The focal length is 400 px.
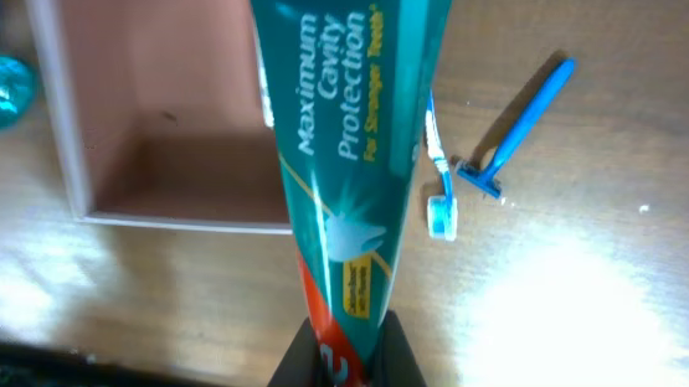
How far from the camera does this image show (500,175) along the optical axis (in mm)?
339

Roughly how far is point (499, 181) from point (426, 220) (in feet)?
0.226

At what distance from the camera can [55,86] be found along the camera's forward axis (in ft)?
0.907

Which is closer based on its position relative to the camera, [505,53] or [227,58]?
[505,53]

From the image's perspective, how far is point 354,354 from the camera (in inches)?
2.93

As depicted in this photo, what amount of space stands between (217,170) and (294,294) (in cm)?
14.3

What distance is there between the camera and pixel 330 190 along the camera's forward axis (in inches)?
2.61

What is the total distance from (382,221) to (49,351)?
22.70 inches

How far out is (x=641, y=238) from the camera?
1.105 feet

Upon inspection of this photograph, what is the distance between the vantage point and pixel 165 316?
0.432 metres

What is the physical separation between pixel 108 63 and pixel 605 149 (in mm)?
406

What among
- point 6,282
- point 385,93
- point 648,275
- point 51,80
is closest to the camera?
point 385,93

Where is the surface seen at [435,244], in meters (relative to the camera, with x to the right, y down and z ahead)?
(0.081, 0.046, 0.364)

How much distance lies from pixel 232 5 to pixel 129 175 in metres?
0.177

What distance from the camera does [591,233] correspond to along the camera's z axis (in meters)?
0.341

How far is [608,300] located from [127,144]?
44.7cm

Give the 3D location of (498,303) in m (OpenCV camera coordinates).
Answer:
(0.140, 0.100, 0.371)

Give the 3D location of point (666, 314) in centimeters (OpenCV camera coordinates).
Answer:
(27.5, 10.4, 35.2)

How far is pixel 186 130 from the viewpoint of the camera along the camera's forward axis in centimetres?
36.7

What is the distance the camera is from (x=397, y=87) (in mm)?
62

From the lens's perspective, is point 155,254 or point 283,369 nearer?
point 283,369

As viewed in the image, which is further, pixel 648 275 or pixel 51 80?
pixel 648 275

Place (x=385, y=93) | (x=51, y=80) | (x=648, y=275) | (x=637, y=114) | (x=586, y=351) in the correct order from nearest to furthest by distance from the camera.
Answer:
(x=385, y=93) < (x=51, y=80) < (x=637, y=114) < (x=648, y=275) < (x=586, y=351)
